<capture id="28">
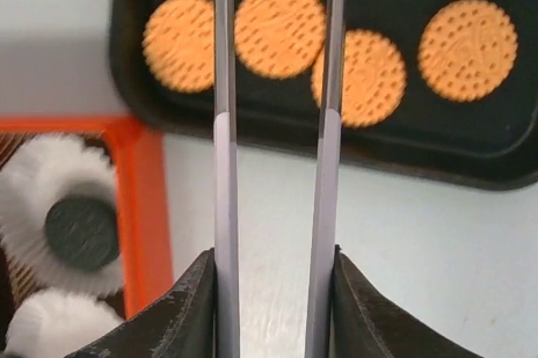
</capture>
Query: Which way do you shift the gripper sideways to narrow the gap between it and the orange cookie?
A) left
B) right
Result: B
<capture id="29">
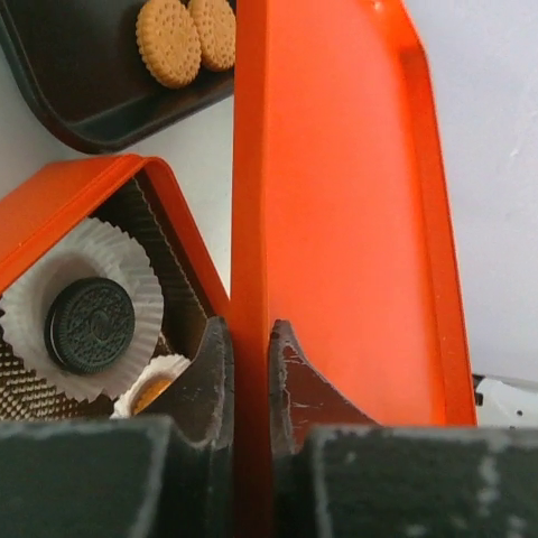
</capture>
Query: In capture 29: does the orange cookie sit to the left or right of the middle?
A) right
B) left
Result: B
